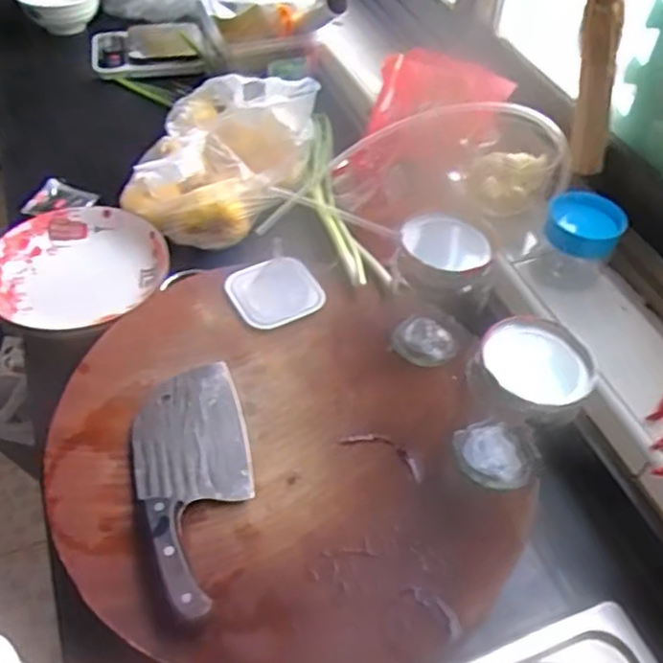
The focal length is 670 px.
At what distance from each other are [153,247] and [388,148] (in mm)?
316

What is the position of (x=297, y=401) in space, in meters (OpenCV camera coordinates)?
(-0.033, 0.068, 0.649)

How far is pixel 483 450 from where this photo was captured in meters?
0.589

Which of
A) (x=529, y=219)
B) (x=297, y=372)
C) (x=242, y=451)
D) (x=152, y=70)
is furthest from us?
(x=152, y=70)

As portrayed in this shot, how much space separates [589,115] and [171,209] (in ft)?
1.626

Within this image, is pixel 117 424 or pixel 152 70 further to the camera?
pixel 152 70

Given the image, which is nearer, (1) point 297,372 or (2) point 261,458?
(2) point 261,458

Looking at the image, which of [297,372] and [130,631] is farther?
[297,372]

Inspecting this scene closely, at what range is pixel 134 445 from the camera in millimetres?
609

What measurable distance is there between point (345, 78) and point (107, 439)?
2.440ft

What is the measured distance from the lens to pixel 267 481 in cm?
59.3

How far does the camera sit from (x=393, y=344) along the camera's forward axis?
27.45 inches

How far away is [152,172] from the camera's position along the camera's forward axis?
31.88 inches

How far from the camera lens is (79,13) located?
1.215 meters

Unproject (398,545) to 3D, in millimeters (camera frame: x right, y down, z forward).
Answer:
(56, 179, 559)

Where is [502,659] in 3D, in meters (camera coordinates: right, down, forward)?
(0.141, 0.270, 0.552)

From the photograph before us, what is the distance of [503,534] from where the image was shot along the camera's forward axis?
566mm

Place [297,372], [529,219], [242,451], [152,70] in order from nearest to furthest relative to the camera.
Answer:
1. [242,451]
2. [297,372]
3. [529,219]
4. [152,70]

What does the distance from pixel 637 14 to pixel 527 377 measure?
0.425m

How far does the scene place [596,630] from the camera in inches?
22.26

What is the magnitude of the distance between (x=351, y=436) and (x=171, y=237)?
38.7cm

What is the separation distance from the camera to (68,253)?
0.844m

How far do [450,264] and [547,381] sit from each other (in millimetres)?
139
